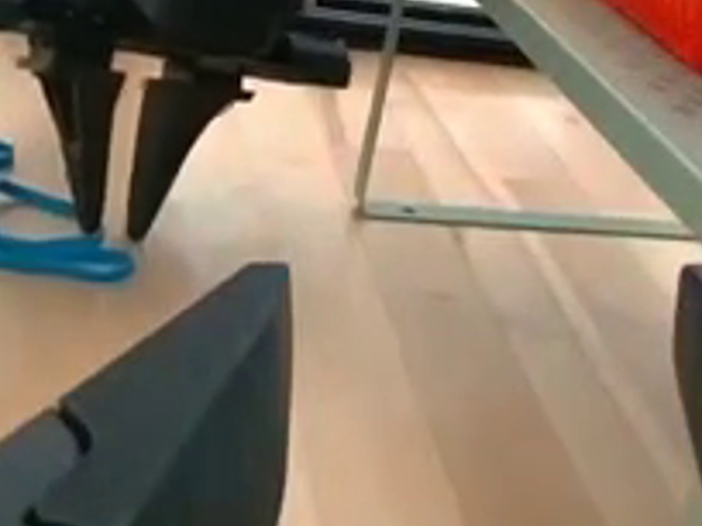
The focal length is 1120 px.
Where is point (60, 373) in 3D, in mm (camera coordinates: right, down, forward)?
(-102, 38, 406)

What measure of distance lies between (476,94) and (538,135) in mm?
66

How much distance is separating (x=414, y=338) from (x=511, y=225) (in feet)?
0.414

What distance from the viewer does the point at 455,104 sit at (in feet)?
2.285

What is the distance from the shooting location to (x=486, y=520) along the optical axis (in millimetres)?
378

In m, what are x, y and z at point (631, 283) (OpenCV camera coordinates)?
(0.134, 0.009, 0.533)

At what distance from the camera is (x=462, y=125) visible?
0.670 m

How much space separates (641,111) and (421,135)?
363mm

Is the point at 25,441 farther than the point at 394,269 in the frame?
No

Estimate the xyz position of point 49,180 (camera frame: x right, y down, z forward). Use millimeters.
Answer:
(-139, -39, 523)

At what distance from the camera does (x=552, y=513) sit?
1.267ft

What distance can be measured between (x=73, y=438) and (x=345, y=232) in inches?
18.06

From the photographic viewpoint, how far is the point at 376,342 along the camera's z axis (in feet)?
1.501

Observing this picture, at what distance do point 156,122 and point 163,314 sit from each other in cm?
7.9

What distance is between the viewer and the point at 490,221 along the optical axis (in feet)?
1.850

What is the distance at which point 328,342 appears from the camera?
1.483 ft

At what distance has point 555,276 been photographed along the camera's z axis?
1.730 feet

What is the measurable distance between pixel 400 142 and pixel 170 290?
21.3cm

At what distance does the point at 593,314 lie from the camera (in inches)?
19.77
